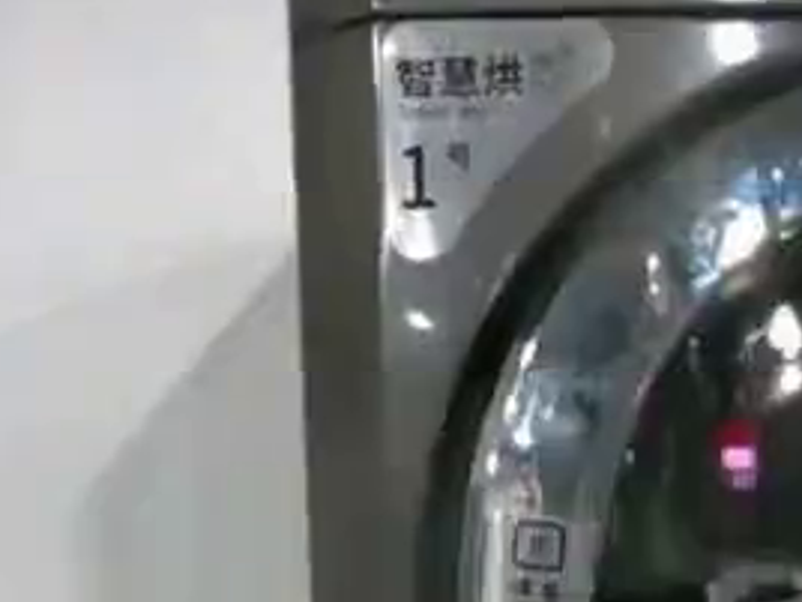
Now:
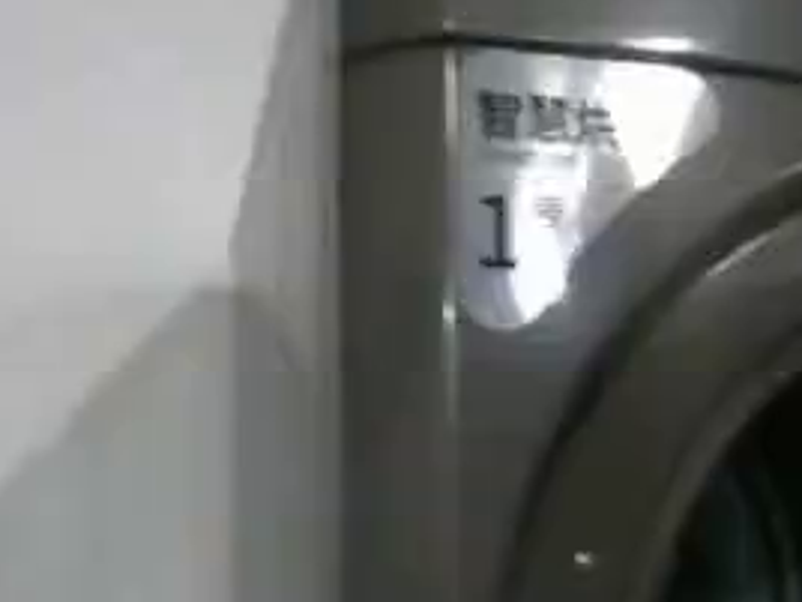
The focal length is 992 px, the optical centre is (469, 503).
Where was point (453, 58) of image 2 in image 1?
[378, 33]
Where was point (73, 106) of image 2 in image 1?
[176, 91]
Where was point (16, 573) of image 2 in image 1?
[146, 507]
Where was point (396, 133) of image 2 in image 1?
[334, 103]
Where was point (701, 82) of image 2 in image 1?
[600, 28]
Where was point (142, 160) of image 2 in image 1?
[237, 134]
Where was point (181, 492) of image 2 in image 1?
[283, 432]
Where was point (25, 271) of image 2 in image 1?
[142, 242]
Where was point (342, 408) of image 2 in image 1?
[302, 336]
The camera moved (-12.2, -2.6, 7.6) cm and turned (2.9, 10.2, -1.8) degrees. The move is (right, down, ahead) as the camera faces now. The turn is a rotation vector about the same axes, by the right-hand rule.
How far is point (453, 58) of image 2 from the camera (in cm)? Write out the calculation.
In image 1: (378, 33)
Lens distortion: small
With the camera's turn undone = (378, 33) rotated by (-2.9, -10.2, 1.8) degrees = (214, 74)
Disparity in x = 214 - 453 = -239 px
Pixels from centre = 214 - 469 = -255 px
Depth = (focal length * move right - pixels from centre * move ahead) / disparity = (992 * (-12.2) - (-255) * 7.6) / (-239) = (-12102.4 - (-1938)) / (-239) = -10164.4 / (-239) = 42.5 cm
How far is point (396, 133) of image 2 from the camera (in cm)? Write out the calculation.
In image 1: (334, 103)
Lens distortion: small
With the camera's turn undone = (334, 103) rotated by (-2.9, -10.2, 1.8) degrees = (165, 139)
Disparity in x = 165 - 396 = -231 px
Pixels from centre = 165 - 469 = -304 px
Depth = (focal length * move right - pixels from centre * move ahead) / disparity = (992 * (-12.2) - (-304) * 7.6) / (-231) = (-12102.4 - (-2310.4)) / (-231) = -9792 / (-231) = 42.4 cm
